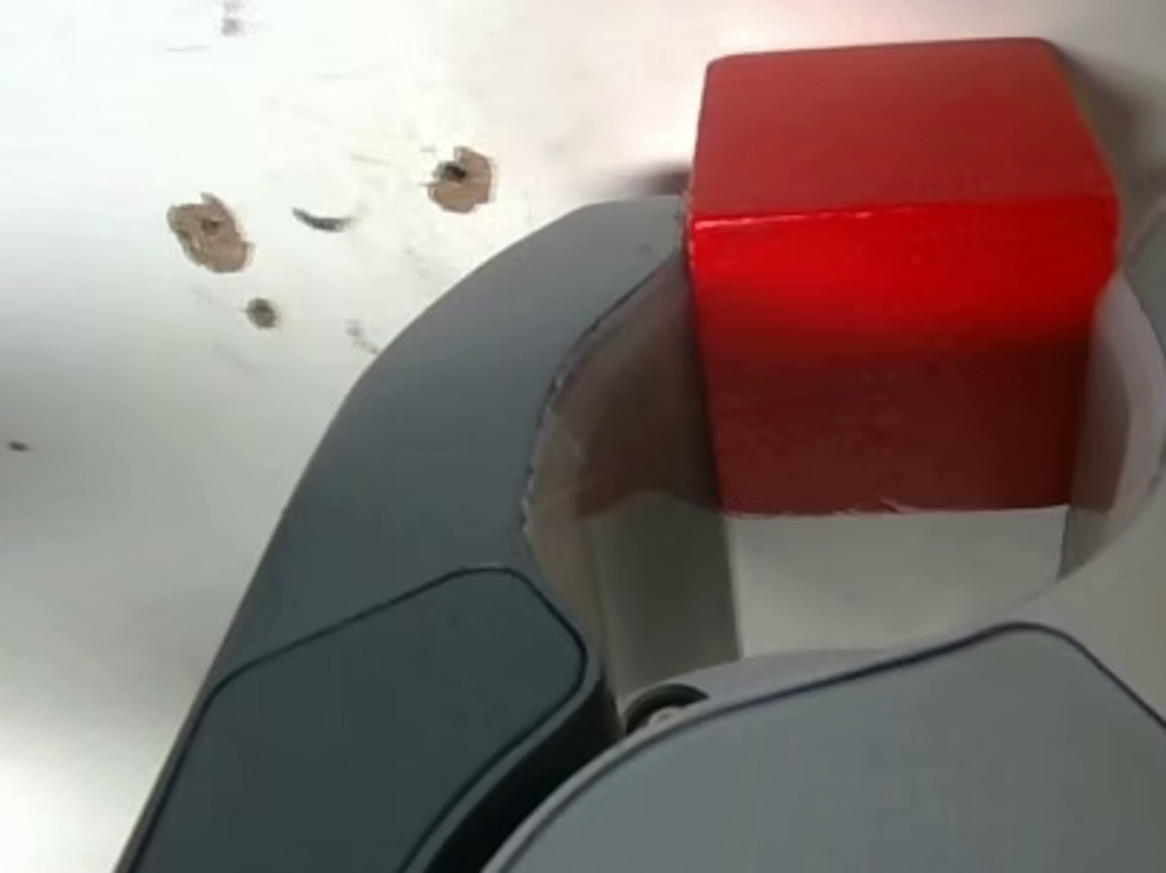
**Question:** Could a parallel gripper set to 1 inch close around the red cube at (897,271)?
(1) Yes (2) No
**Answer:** 2

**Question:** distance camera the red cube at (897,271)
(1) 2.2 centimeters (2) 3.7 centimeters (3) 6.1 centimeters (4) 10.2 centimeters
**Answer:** 4

